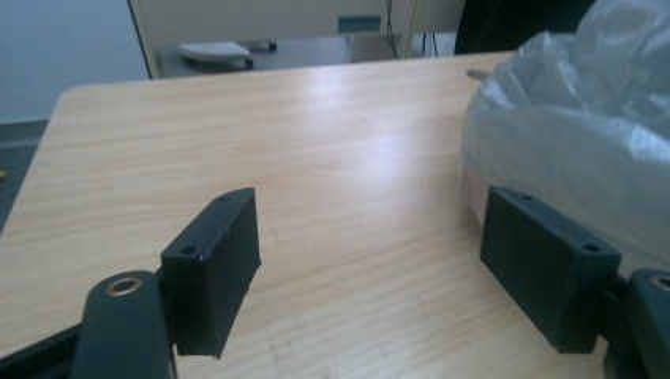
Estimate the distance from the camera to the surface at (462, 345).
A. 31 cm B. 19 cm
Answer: B
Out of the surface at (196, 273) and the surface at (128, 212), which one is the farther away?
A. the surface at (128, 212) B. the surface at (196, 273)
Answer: A
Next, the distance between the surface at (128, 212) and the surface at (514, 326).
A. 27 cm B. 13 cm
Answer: A
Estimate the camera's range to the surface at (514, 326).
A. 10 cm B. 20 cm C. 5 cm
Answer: B
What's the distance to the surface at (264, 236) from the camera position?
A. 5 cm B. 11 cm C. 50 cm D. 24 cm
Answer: D
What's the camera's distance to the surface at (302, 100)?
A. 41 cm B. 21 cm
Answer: A
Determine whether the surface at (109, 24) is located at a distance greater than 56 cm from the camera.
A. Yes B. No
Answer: A
